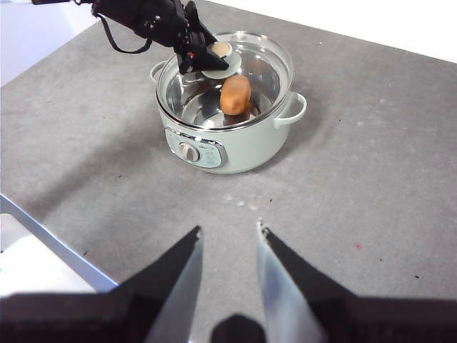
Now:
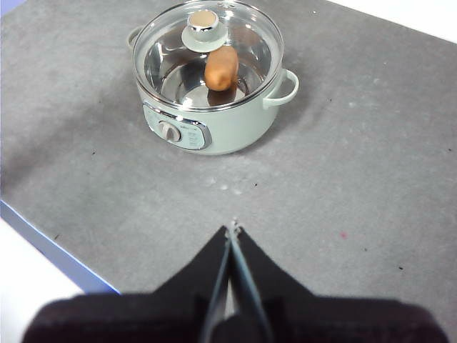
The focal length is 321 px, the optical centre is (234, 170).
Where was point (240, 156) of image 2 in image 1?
[255, 174]
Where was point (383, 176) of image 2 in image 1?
[394, 189]
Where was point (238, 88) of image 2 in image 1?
[251, 113]
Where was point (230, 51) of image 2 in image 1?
[243, 80]
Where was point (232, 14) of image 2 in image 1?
[243, 48]
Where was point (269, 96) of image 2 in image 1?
[280, 116]
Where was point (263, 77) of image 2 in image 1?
[274, 100]
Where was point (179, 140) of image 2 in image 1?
[198, 159]
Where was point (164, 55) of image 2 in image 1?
[184, 86]
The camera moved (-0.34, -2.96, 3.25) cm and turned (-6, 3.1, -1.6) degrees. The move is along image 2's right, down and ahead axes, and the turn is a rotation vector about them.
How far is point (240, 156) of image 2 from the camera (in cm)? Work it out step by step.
In image 1: (255, 174)
Lens distortion: small
Corrected for the turn = (255, 174) rotated by (6, -3.1, 1.6) degrees = (238, 141)
Shift in y = 141 - 156 = -15 px
Pixels from centre = 141 - 170 = -29 px
Depth = (focal length × move down - pixels from centre × move ahead) / shift = (321 × (-2.96) - (-29) × 3.25) / (-15) = (-950.16 - (-94.25)) / (-15) = -855.91 / (-15) = 57.1 cm
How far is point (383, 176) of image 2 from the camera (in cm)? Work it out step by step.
In image 1: (394, 189)
Lens distortion: small
Corrected for the turn = (394, 189) rotated by (6, -3.1, 1.6) degrees = (373, 159)
Shift in y = 159 - 176 = -17 px
Pixels from centre = 159 - 170 = -11 px
Depth = (focal length × move down - pixels from centre × move ahead) / shift = (321 × (-2.96) - (-11) × 3.25) / (-17) = (-950.16 - (-35.75)) / (-17) = -914.41 / (-17) = 53.8 cm
